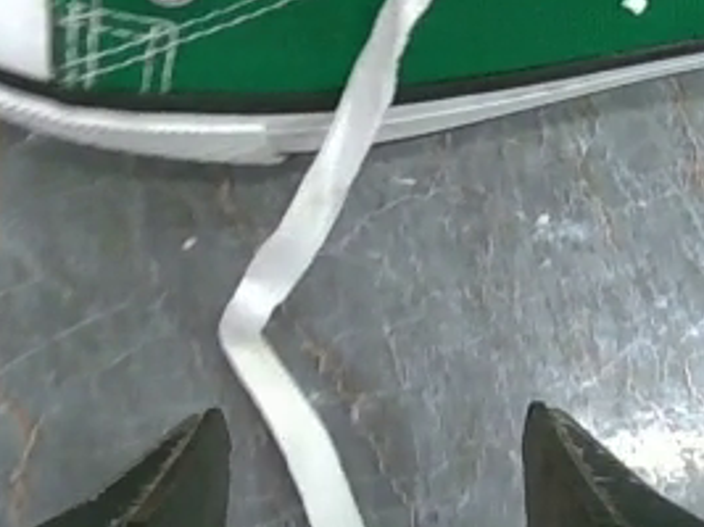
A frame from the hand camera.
- Estimate depth: the point at (354, 309).
- 8.1 inches
- How much further from the camera does the point at (64, 436) appear to be than the point at (27, 69)?
- 1.3 inches
- What's the camera's distance to the point at (452, 201)?
- 8.0 inches
- How far does the camera sit from the point at (228, 201)?
- 8.2 inches
- The point at (539, 335) is how far from the camera?
- 8.0 inches
